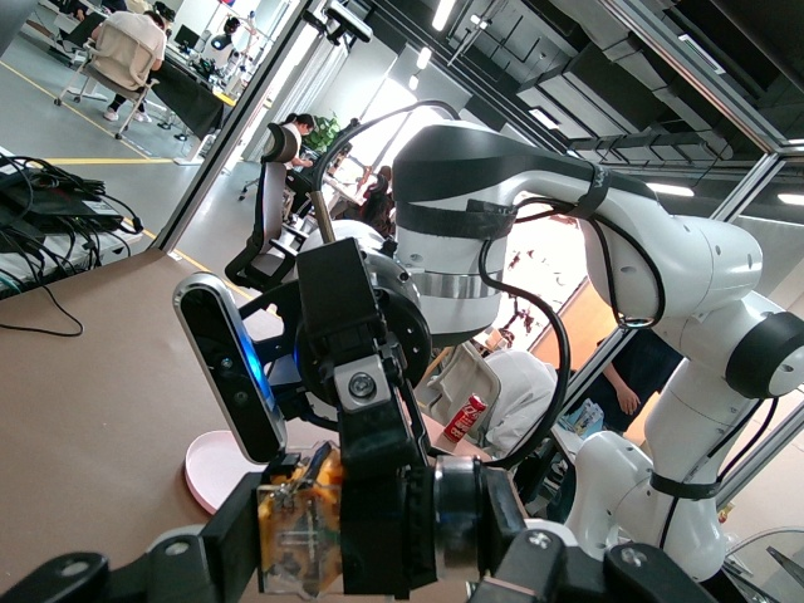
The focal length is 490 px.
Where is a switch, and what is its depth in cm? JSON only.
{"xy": [303, 540], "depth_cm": 13.1}
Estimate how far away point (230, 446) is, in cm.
82.3
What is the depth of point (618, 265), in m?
0.485
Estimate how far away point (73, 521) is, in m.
0.563
